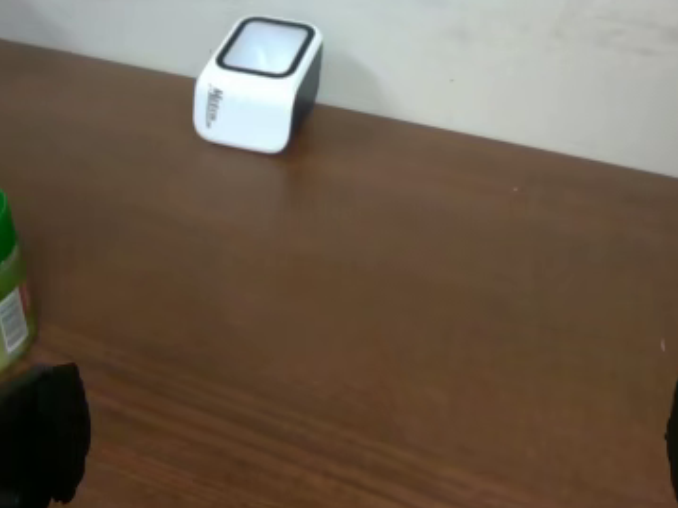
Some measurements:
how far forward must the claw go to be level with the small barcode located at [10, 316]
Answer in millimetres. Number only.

168

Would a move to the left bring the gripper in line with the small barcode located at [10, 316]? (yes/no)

yes

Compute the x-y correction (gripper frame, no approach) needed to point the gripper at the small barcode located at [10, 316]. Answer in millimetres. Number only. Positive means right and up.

[-176, -114]

